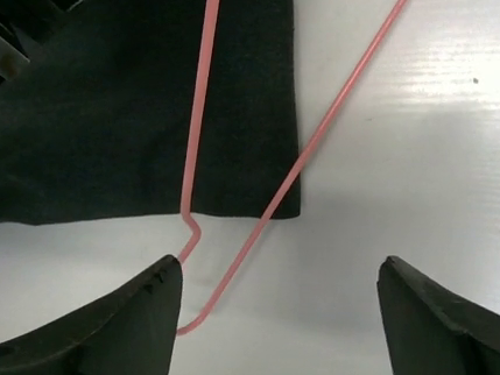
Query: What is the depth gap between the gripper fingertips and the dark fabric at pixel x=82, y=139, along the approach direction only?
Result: 124 millimetres from the fingertips.
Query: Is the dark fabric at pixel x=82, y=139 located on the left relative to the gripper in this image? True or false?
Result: true
